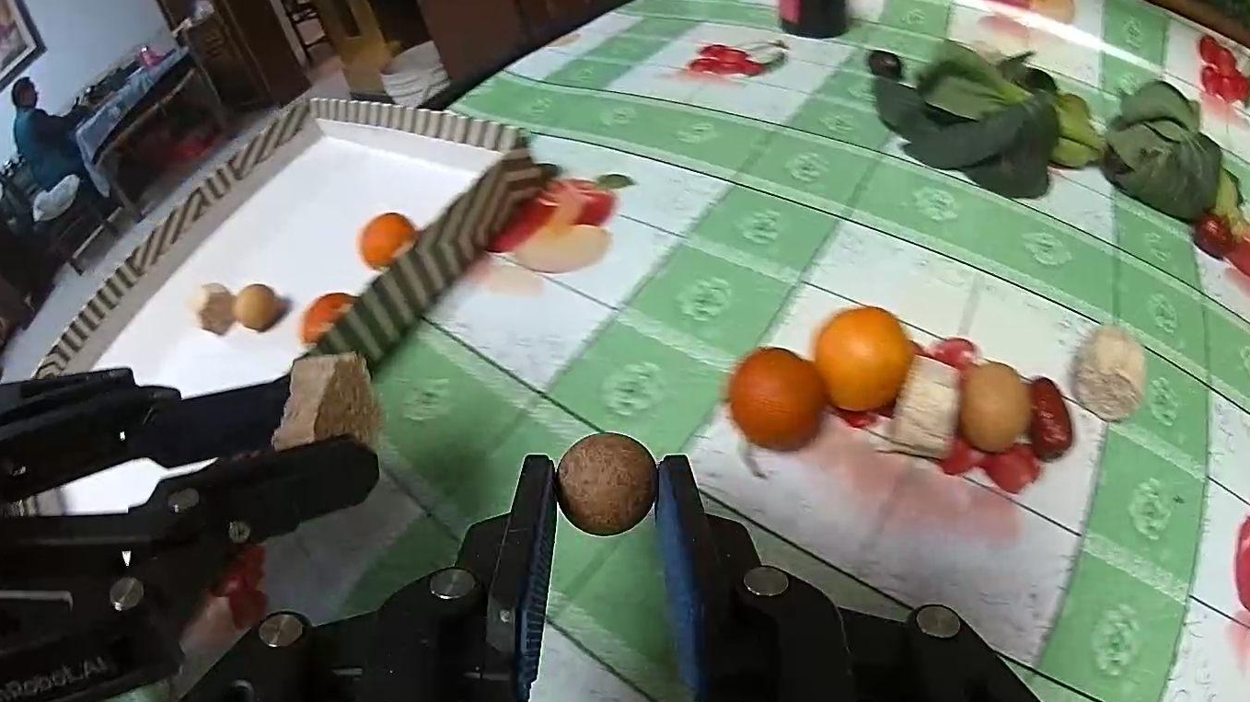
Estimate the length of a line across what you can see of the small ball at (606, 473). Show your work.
True span ≈ 2.2 cm
Endpoints: (606, 432), (606, 536)
Apparent span = 536 - 432 = 104 px
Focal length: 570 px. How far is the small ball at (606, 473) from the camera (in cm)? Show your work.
Depth = focal length * true span / apparent span = 570 * 2.2 / 104 = 12.1 cm
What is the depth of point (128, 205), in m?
2.641
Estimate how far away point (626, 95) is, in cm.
35.2
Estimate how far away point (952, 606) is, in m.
0.125
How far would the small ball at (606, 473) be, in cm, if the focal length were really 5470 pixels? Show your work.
Depth = focal length * true span / apparent span = 5470 * 2.2 / 104 = 115.7 cm
